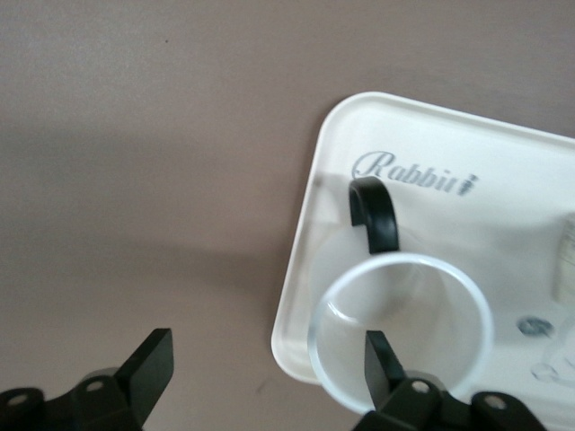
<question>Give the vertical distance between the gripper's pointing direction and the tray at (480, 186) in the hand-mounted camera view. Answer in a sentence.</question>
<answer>The up/down move of the end effector in its own frame that lines it up with the tray at (480, 186) is 78mm up.</answer>
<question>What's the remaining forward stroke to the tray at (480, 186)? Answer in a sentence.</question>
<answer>The along-axis distance from the fingertips to the tray at (480, 186) works out to 84mm.</answer>
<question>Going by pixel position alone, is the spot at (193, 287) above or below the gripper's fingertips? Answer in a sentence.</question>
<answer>In the frame, the spot at (193, 287) is above the gripper's fingertips.</answer>
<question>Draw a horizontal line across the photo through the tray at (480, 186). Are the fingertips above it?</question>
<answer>No.</answer>
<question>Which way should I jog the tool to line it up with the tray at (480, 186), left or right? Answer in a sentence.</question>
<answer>The tray at (480, 186) is positioned to the gripper's right.</answer>
